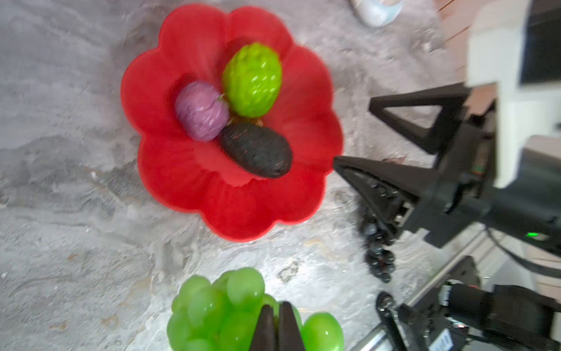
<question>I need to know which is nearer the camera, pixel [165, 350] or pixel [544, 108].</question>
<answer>pixel [544, 108]</answer>
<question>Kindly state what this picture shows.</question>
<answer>The picture shows a robotic workspace viewed from above, with toy-like produce and a bowl on a grey surface.</answer>
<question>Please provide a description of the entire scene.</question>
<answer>A red bowl with a scalloped rim rests on a grey, marbled surface and holds a green, a purple and a dark, bumpy item resembling produce. A bunch of green grapes lies near the bottom of the picture, and a cluster of small dark round items lies to the right of the bowl. A black and white robotic arm with a gripper extends in from the right side.</answer>
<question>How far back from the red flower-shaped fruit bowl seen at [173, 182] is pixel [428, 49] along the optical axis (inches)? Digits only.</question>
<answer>9.7</answer>
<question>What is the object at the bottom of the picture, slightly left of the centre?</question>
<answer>It is a bunch of green grapes.</answer>
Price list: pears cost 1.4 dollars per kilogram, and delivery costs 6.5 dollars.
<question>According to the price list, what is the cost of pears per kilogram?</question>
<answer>Pears cost 1.4 dollars per kilogram.</answer>
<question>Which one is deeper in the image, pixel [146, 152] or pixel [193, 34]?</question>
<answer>pixel [193, 34]</answer>
